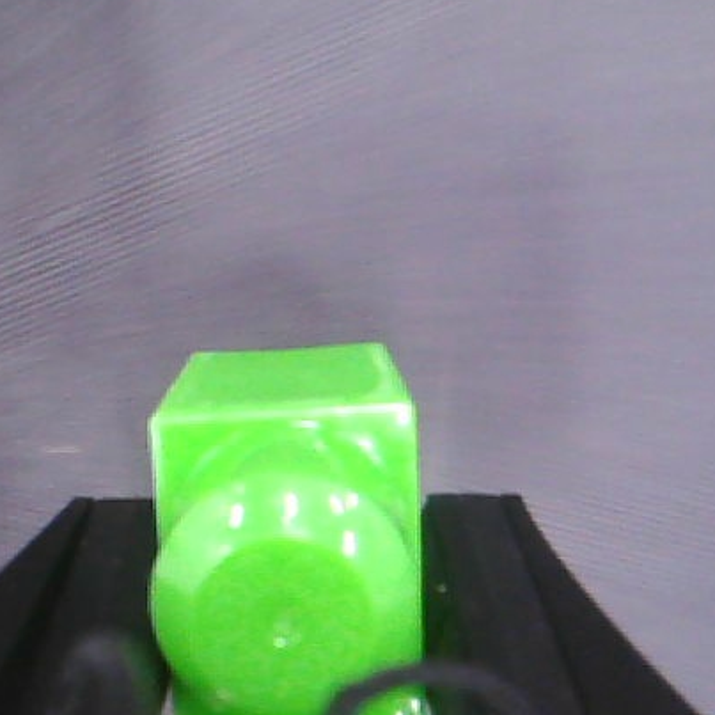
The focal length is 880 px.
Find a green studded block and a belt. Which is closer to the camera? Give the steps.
Green studded block: pixel (286, 435), depth ≈ 9.7 cm
Belt: pixel (268, 133), depth ≈ 17.0 cm
Comparison: 9.7 < 17.0
Closer: green studded block
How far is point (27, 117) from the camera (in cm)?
16.9
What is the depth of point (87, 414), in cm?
17.2
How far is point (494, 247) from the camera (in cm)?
17.2
